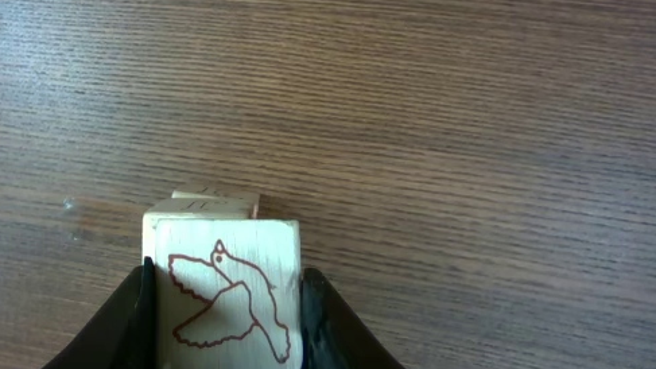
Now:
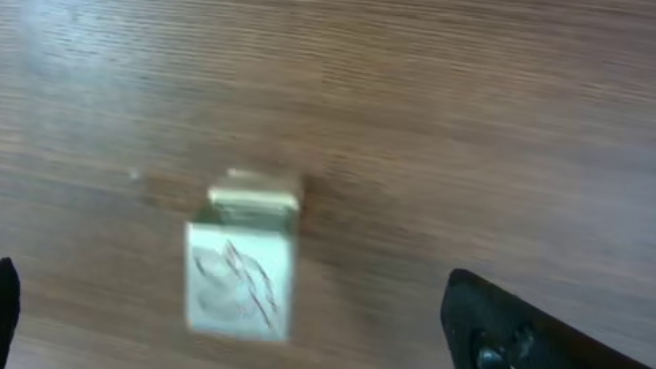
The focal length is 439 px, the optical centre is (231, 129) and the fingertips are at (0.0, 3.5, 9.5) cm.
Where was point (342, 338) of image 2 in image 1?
out of view
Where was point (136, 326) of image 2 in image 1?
out of view
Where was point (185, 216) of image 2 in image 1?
[128, 249]
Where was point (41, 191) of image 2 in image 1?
out of view
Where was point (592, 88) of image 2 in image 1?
[570, 87]
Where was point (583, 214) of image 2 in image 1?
[571, 227]
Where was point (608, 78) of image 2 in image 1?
[586, 77]
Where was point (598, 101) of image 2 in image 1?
[577, 102]
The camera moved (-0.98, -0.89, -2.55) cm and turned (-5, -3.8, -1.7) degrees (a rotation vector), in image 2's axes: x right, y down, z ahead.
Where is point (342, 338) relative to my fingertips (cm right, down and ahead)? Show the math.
Same point in image 1: out of view, so can't triangulate
Depth ≈ 20.9 cm
Right of the camera ≈ 5.3 cm
Down from the camera ≈ 10.1 cm
From the fingertips = (right, down, depth) - fingertips = (5.3, 10.1, 20.9) - (0.0, 3.5, 9.5) = (5.3, 6.6, 11.4) cm
If I closed now, would that point be between the fingertips? no
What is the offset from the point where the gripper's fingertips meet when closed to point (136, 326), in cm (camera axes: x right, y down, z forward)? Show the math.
Same point in image 1: out of view, so can't triangulate
Depth ≈ 22.9 cm
Right of the camera = (x - centre x) × depth / focal length = (136 - 231) × 22.9 / 439 = -5.0 cm
Down from the camera = (y - centre y) × depth / focal length = (326 - 129) × 22.9 / 439 = 10.3 cm
From the fingertips = (right, down, depth) - fingertips = (-5.0, 10.3, 22.9) - (0.0, 3.5, 9.5) = (-5.0, 6.8, 13.4) cm
If I closed now, would that point be between the fingertips? no
